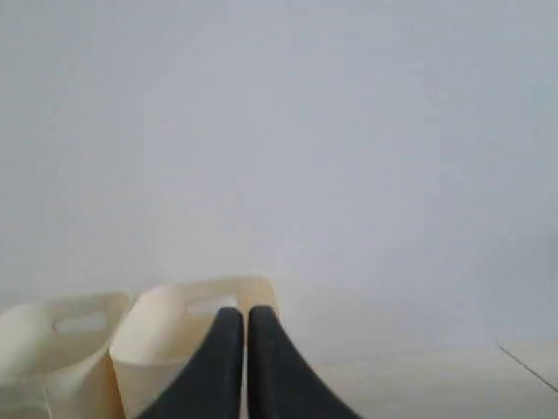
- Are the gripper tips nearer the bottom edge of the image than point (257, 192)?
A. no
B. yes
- B. yes
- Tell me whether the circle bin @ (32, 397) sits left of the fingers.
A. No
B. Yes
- B. Yes
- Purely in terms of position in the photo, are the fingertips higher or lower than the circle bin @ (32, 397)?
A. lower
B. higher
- B. higher
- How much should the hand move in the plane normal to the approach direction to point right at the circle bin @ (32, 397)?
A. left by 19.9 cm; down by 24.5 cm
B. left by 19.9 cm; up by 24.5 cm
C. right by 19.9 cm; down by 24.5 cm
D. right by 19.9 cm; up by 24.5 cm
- A. left by 19.9 cm; down by 24.5 cm
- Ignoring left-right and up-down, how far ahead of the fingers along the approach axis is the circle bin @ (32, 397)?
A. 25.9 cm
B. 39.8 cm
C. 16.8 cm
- A. 25.9 cm
